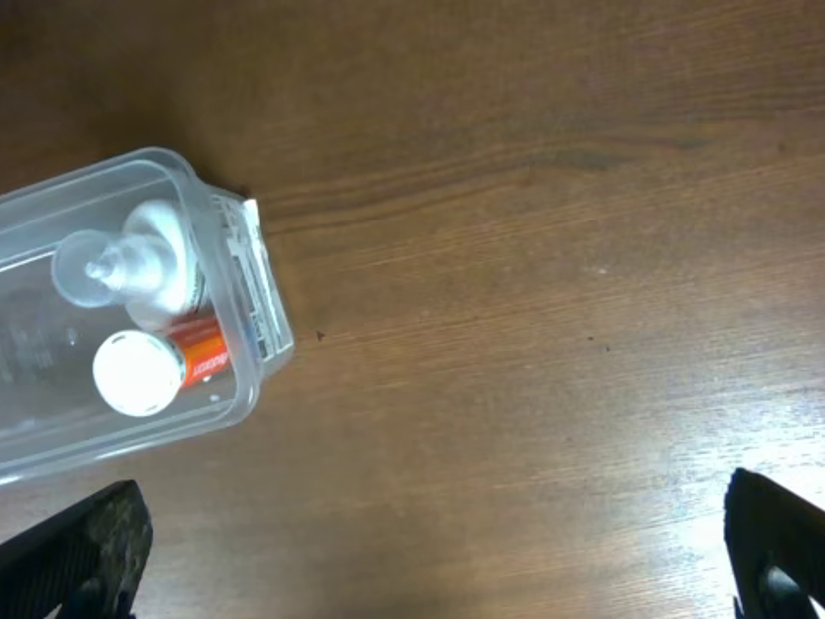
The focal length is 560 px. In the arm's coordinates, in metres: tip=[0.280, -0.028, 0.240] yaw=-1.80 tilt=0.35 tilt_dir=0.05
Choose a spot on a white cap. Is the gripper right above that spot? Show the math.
White cap: pixel (138, 368)
Going straight down, the gripper lands at: (457, 326)
Gap right in the picture ≈ -0.119 m
Gap up in the picture ≈ -0.001 m
Picture right, in the arm's axes = (cos(yaw), sin(yaw)) = (cos(-1.80), sin(-1.80)) = (-0.227, -0.974)
Picture up, in the arm's axes = (-sin(yaw), cos(yaw)) = (0.974, -0.227)
Move = gap right × picture right + gap up × picture up = -0.119 × (-0.227, -0.974) + (-0.001) × (0.974, -0.227) = (0.026, 0.116) m
New position = tip + move = (0.280, -0.028) + (0.026, 0.116) = (0.306, 0.088) m
Distance to move = √(0.026² + 0.116²) = 0.119 m
Lined up (within 0.02 m)? 0.119 ≥ 0.02, so no
